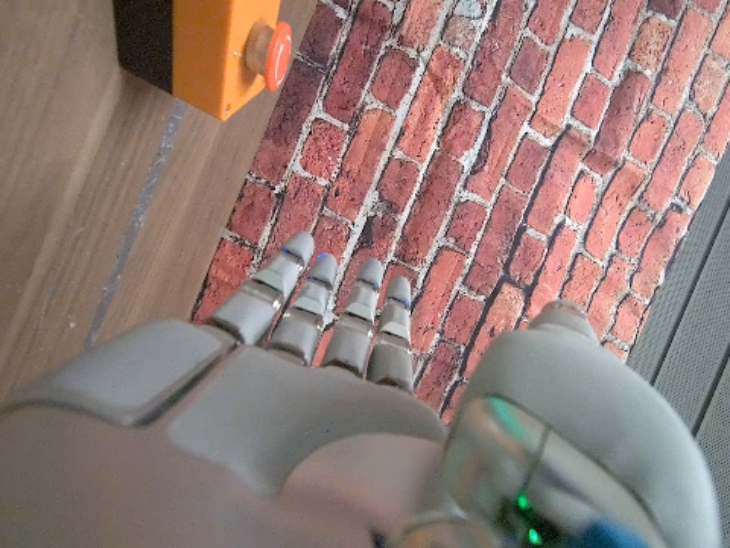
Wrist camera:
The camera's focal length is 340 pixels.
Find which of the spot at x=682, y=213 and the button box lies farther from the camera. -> spot at x=682, y=213
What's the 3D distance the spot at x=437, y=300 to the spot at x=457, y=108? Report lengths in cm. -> 31.2
